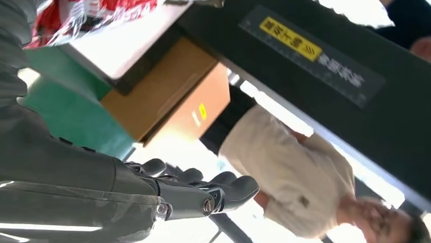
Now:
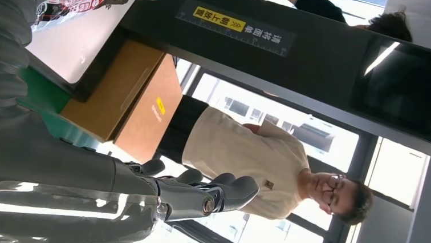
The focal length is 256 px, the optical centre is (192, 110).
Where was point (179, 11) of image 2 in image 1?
[244, 19]
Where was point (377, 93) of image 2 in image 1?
out of view
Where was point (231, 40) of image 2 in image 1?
[297, 68]
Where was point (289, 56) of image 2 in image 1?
[367, 107]
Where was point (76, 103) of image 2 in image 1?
[117, 95]
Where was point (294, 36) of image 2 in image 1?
[381, 81]
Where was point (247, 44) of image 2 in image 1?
[316, 79]
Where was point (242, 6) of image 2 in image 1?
[322, 26]
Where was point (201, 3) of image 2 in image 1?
[273, 13]
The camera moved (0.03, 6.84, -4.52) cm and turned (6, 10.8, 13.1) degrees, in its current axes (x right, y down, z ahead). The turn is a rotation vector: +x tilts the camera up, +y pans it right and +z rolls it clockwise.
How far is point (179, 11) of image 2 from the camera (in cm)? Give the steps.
In image 1: (244, 19)
Lens distortion: small
Without the rotation = (244, 19) rotated by (-6, -10.8, -13.1) degrees = (177, 45)
Shift in y = 45 - 11 = 34 px
Pixels from centre = 45 - 110 = -65 px
Depth = (focal length * move down - pixels from centre * move ahead) / shift = (256 * 6.84 - (-65) * (-4.52)) / 34 = (1751.04 - 293.8) / 34 = 1457.24 / 34 = 42.9 cm
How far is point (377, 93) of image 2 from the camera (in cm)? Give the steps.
In image 1: out of view, so can't triangulate
Depth by eye: about 34.2 cm
